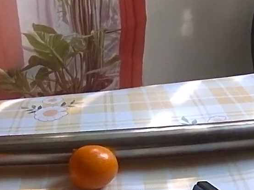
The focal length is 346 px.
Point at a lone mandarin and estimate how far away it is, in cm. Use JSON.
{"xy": [93, 167], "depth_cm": 26.5}
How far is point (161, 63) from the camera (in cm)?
140.3
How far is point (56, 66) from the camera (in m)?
0.880
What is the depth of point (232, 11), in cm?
130.0
